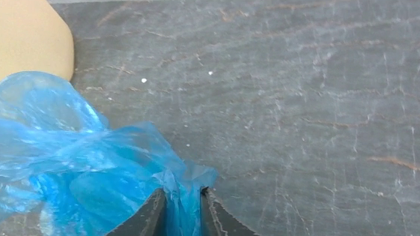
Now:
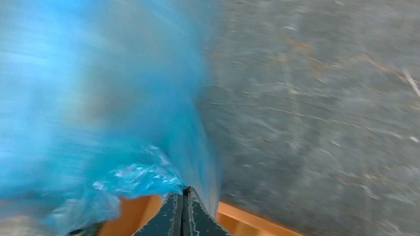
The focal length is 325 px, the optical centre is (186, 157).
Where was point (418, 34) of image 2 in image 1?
[269, 224]
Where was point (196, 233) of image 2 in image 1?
on the gripper
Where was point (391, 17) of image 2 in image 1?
[249, 206]
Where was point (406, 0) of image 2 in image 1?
[260, 193]
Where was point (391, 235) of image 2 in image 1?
out of view
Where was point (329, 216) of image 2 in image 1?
out of view
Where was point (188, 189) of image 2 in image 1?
on the gripper
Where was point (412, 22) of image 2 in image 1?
[264, 213]
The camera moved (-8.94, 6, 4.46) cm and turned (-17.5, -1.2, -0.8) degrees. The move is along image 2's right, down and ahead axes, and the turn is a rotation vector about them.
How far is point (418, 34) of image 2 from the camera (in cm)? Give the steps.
Match in image 1: (269, 224)
Lens distortion: small
Without the rotation = (269, 224) rotated by (17.5, 1.2, 0.8) degrees = (275, 125)
Parallax in x = 275 - 418 = -143 px
Pixels from centre = 275 - 186 = 89 px
Depth = (focal length · move right - pixels from centre · move ahead) / parallax = (325 · (-8.94) - 89 · 4.46) / (-143) = (-2905.5 - 396.94) / (-143) = -3302.44 / (-143) = 23.1 cm
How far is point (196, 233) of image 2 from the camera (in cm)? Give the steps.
Match in image 1: it moves with the camera, so can't triangulate
Depth by eye ≈ 9.1 cm
